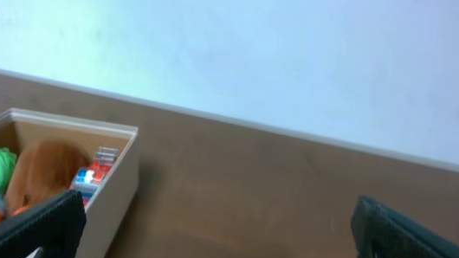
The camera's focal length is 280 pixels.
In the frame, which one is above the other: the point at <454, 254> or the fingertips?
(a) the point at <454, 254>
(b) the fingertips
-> (b)
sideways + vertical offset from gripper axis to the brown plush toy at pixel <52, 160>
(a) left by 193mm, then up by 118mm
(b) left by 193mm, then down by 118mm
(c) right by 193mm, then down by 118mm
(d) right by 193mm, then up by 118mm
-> (b)
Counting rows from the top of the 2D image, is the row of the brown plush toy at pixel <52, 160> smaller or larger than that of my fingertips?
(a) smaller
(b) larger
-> (a)
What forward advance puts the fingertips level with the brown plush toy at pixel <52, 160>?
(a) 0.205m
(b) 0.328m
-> (a)
